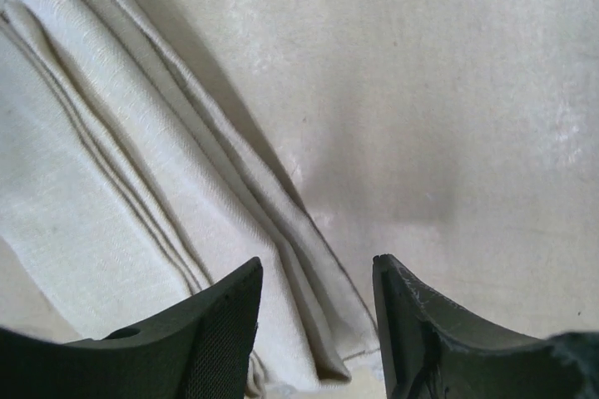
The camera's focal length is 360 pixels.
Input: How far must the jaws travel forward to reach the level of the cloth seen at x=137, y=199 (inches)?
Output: 1.8 in
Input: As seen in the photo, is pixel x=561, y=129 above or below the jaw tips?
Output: above
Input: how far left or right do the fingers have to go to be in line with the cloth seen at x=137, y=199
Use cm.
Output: left by 10.0 cm
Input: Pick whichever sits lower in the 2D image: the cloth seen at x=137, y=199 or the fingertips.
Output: the fingertips
